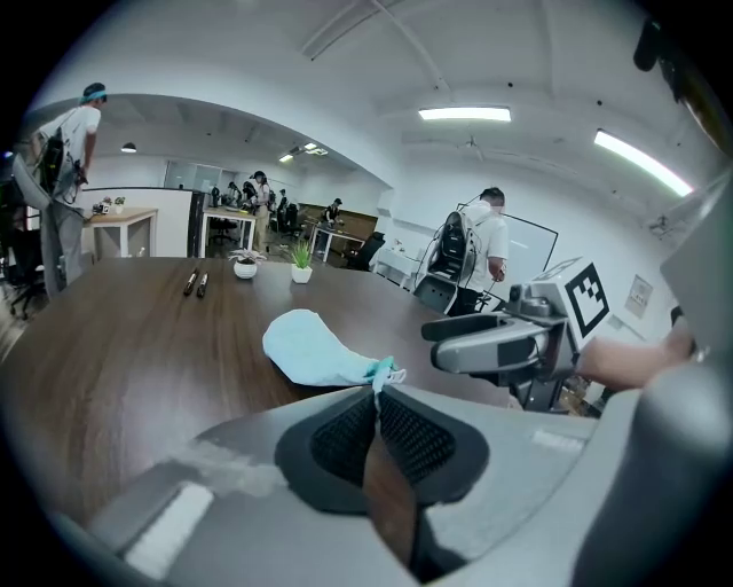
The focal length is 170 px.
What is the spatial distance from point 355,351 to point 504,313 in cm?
24.6

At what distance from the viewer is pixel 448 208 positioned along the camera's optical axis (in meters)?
2.79

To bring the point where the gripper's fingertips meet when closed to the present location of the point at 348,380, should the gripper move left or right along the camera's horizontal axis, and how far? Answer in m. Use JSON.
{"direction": "left", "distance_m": 0.038}

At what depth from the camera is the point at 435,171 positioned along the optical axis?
9.289 feet

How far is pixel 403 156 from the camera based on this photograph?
10.098 feet

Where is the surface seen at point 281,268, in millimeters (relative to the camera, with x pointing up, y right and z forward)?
(103, -321, 562)

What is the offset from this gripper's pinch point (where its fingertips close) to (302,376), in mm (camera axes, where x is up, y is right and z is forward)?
(-46, -96, 88)

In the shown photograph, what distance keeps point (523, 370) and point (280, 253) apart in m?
3.86

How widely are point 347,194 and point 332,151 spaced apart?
196.9 centimetres

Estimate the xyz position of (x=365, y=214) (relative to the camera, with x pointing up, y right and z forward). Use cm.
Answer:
(202.7, -15.7, 396.2)

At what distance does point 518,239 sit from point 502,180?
41.14 inches

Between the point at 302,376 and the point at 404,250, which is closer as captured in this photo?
the point at 302,376

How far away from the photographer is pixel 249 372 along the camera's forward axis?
0.19m

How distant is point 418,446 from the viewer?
66 mm

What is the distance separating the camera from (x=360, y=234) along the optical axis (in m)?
4.16

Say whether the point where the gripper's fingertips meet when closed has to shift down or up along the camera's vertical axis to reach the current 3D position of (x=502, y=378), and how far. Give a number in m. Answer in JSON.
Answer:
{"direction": "down", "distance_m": 0.031}

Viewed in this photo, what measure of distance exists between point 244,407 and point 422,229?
11.702 feet

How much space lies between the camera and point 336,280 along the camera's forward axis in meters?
0.64

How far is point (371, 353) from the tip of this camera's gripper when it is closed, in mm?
215

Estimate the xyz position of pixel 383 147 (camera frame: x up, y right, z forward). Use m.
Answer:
(2.899, 0.205, 2.692)

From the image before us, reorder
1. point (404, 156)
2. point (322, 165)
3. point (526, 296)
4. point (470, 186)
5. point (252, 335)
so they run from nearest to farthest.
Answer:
point (526, 296) → point (252, 335) → point (470, 186) → point (404, 156) → point (322, 165)

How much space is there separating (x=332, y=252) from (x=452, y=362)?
4822mm

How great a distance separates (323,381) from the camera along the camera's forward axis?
0.20 m

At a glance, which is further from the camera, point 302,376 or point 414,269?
point 414,269

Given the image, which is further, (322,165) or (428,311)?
(322,165)

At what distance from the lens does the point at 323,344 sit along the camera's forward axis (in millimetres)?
237

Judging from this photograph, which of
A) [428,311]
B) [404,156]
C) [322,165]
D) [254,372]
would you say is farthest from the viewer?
[322,165]
